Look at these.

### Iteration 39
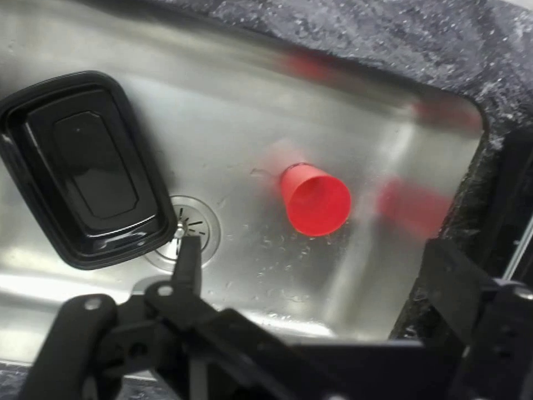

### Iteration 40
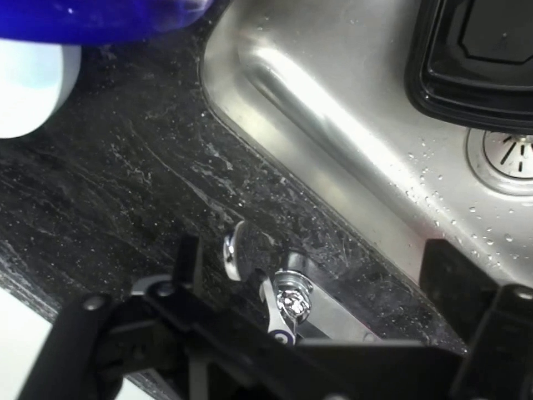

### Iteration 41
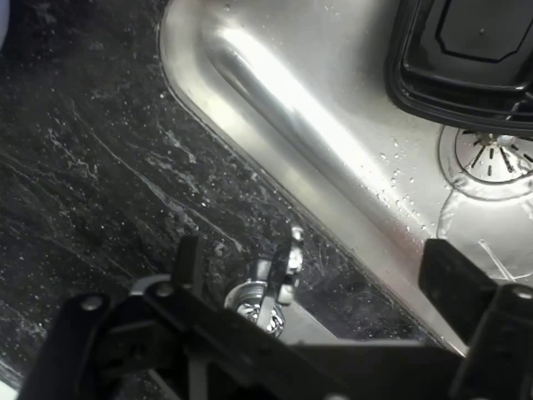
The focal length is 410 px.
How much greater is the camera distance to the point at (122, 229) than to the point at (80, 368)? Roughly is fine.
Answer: 0.18 m
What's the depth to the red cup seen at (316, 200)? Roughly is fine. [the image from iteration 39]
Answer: 0.48 m
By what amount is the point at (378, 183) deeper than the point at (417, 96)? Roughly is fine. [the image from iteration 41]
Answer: 0.07 m
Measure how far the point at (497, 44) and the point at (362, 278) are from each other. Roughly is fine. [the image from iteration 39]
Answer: 0.36 m
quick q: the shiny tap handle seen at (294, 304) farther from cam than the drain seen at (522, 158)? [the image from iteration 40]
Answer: no
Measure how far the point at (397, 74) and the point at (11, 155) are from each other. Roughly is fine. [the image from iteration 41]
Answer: 0.27 m
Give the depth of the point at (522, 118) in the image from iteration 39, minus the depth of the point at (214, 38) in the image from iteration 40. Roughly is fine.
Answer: 0.15 m
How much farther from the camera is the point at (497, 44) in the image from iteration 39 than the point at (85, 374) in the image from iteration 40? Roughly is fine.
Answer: 0.31 m
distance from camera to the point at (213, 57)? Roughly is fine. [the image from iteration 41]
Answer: 0.31 m
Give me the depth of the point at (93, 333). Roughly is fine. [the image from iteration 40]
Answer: 0.09 m
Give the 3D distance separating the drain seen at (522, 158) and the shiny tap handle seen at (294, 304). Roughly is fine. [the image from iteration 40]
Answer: 0.27 m
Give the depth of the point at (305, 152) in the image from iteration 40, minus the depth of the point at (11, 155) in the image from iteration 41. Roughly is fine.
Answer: 0.09 m
